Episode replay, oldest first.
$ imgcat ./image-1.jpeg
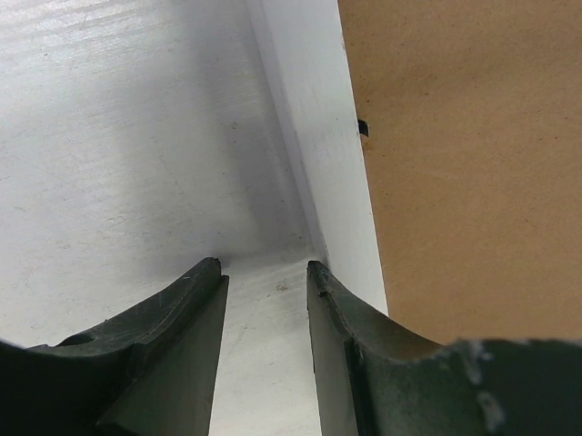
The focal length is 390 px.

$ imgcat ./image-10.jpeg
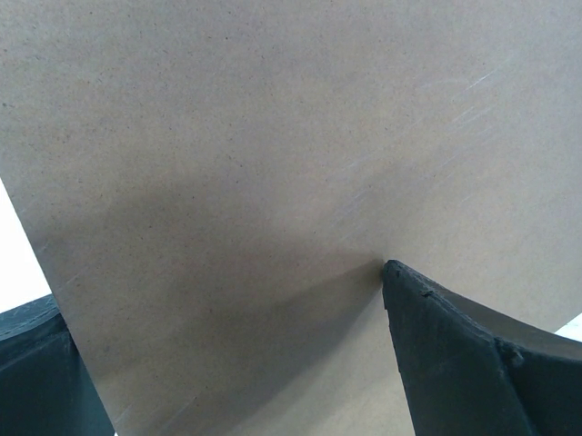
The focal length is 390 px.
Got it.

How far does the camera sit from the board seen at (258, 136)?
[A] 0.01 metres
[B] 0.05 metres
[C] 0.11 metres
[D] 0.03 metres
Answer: C
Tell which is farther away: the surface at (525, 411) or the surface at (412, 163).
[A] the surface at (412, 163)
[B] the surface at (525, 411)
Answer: A
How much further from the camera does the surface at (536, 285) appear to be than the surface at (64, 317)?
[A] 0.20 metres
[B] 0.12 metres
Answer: B
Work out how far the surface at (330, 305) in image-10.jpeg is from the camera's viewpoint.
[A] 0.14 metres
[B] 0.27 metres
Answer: A
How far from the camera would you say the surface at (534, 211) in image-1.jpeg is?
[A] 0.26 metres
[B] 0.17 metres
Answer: B
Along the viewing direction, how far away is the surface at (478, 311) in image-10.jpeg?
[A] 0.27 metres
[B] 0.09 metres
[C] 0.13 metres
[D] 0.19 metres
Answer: B
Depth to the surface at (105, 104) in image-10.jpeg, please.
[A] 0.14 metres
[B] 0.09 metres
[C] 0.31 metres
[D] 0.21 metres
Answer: B
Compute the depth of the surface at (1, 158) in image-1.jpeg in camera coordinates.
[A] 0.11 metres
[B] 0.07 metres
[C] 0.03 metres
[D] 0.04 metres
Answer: A
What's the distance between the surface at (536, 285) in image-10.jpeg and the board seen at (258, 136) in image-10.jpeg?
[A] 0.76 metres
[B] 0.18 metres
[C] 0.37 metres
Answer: B
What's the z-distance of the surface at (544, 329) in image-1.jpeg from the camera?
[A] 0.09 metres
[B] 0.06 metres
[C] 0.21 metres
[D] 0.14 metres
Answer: C
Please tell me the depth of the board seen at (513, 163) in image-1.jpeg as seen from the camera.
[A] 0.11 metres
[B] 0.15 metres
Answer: B
